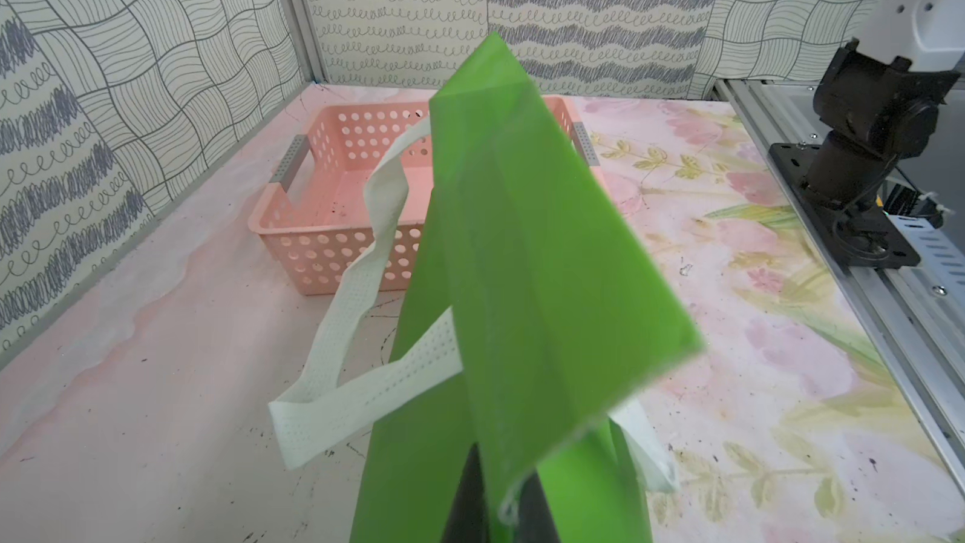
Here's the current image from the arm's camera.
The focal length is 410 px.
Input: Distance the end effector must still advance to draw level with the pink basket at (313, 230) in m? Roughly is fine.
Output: ~0.22 m
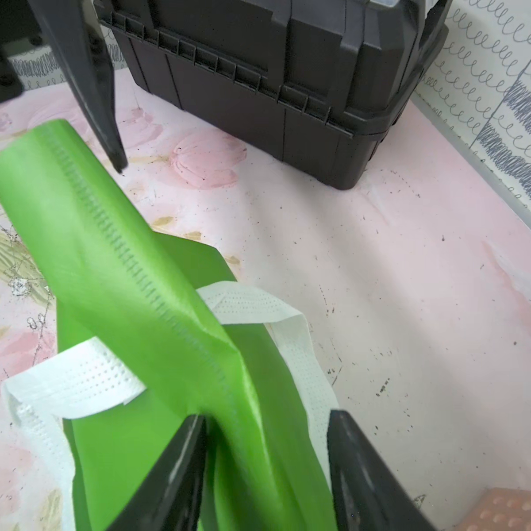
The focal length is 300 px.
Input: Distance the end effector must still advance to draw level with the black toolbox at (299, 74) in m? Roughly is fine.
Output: ~0.28 m
